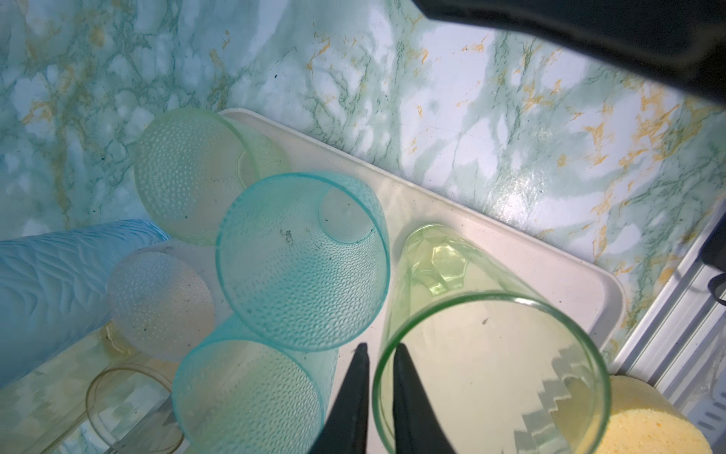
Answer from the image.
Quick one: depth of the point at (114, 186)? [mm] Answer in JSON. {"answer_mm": 236}
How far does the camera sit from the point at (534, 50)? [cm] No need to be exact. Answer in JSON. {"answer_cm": 20}
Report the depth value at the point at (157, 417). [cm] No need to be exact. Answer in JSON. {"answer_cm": 21}
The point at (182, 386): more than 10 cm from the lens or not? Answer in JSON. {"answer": true}
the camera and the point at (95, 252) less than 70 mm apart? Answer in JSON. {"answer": false}
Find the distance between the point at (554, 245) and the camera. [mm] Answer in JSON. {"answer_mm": 222}
